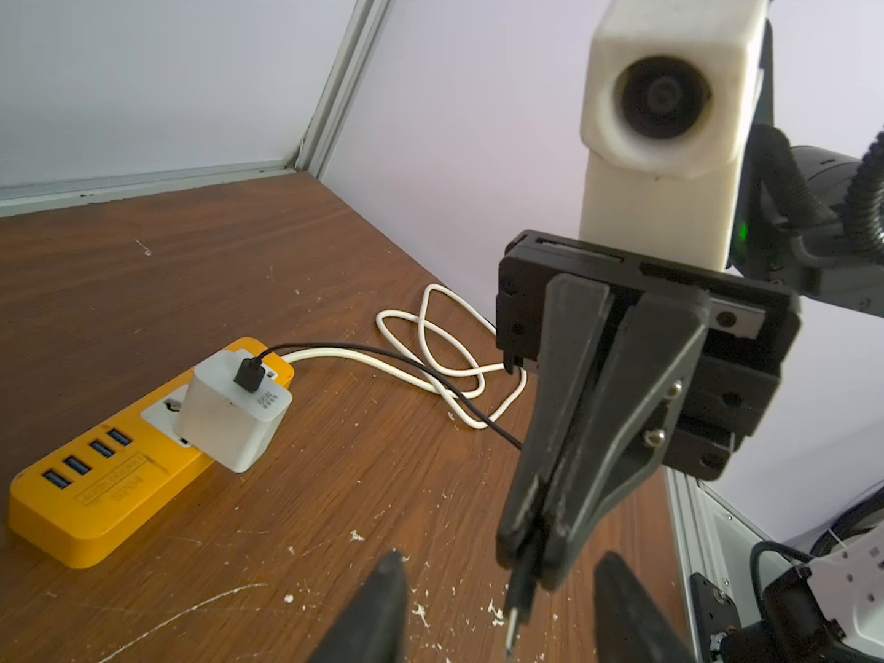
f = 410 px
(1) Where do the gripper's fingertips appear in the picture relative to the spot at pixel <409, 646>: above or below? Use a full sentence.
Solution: In the picture, the gripper's fingertips are above the spot at pixel <409, 646>.
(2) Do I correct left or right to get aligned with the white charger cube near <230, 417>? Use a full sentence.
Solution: Compared with the jaws, the white charger cube near <230, 417> is off to the left.
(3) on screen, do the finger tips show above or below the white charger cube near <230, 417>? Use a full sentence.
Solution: The finger tips appear below the white charger cube near <230, 417> in the 2D image.
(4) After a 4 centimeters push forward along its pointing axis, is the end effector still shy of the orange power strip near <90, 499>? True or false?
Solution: True.
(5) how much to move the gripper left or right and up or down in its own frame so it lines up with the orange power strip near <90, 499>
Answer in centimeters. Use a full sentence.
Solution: It's 20.5 centimeters left and 7.9 centimeters down in the gripper's frame.
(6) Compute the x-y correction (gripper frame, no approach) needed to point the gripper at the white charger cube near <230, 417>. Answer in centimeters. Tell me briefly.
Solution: Move the gripper 15.2 centimeters left and 6.3 centimeters down.
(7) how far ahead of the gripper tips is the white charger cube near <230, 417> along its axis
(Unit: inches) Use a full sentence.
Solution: The remaining forward travel before the fingers are even with the white charger cube near <230, 417> is 5.0 inches.
